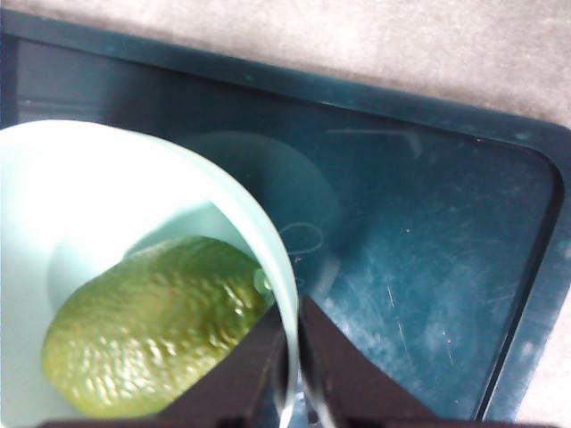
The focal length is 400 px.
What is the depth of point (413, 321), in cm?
16.2
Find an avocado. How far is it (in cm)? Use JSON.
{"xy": [156, 331], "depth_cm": 11.4}
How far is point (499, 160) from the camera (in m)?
0.14
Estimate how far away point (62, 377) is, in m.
0.12
